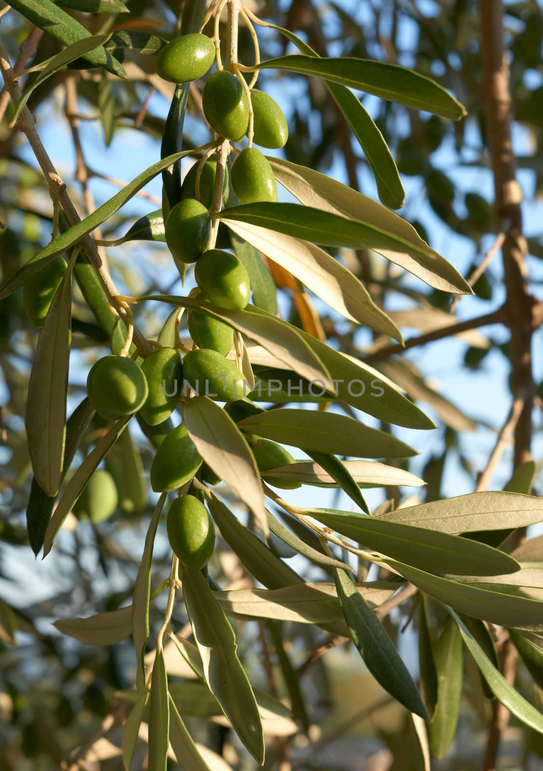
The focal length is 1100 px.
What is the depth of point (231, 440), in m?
0.281
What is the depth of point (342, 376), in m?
0.303
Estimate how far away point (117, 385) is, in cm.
28.4
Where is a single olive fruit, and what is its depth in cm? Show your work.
Position in the image: (161, 384)
Endpoints: (156, 425), (167, 348)
Span in the image = √((167 − 156)² + (425 − 348)²) = 78 px
Physical span ≈ 2.1 cm
Depth = focal length × physical span / span in the image = 1100 × 2.1 / 78 = 29.6 cm
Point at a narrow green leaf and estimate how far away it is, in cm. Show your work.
Position in the image: (349, 237)
Endpoints: (224, 210), (471, 291)
Span in the image = √((471 − 224)² + (291 − 210)²) = 260 px
Physical span ≈ 6.8 cm
Depth = focal length × physical span / span in the image = 1100 × 6.8 / 260 = 28.8 cm
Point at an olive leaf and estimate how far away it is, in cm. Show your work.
Position in the image: (51, 392)
Endpoints: (43, 490), (68, 270)
Span in the image = √((68 − 43)² + (490 − 270)²) = 221 px
Physical span ≈ 6.3 cm
Depth = focal length × physical span / span in the image = 1100 × 6.3 / 221 = 31.4 cm
